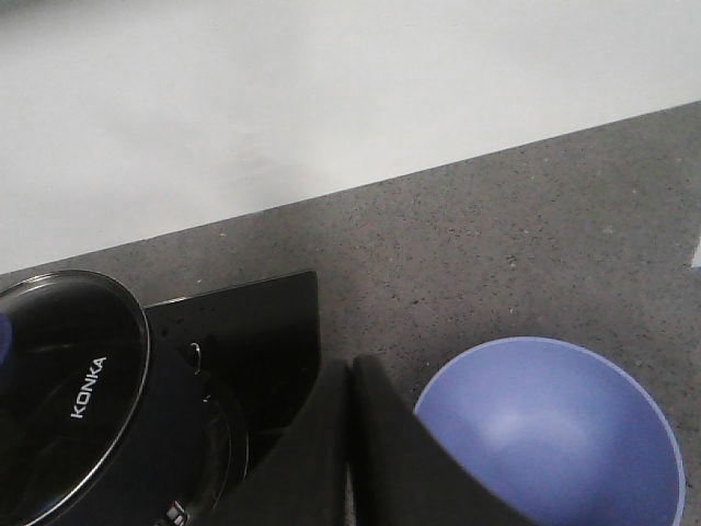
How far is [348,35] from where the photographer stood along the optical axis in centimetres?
47.5

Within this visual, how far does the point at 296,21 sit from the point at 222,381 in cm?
31.7

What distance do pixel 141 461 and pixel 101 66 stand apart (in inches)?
13.37

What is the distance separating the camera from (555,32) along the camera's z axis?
49.5 cm

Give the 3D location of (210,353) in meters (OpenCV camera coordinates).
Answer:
(-0.120, 0.085, 0.450)

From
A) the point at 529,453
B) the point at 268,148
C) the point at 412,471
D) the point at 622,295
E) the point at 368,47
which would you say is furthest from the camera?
the point at 268,148

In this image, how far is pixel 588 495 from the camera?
0.345 meters

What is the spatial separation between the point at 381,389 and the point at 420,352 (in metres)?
0.362

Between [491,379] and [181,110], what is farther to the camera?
[181,110]

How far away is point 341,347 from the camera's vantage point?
0.472m

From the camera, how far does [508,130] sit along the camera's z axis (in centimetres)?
57.0

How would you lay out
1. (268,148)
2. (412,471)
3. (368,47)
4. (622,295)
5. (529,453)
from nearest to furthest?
(412,471)
(529,453)
(622,295)
(368,47)
(268,148)

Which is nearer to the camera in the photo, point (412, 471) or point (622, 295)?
point (412, 471)

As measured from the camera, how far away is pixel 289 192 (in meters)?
0.599

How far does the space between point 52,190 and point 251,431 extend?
33.5 centimetres

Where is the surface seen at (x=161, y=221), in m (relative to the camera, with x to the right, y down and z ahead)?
(-0.220, -0.034, 0.612)

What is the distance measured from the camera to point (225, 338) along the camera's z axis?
1.649 feet

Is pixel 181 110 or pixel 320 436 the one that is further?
pixel 181 110

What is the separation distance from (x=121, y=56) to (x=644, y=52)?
485 millimetres

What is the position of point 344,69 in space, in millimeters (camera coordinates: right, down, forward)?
(-9, -168, 497)

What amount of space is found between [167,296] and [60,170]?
16.4 cm

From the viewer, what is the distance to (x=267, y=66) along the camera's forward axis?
0.487 metres

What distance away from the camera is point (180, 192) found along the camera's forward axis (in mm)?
582
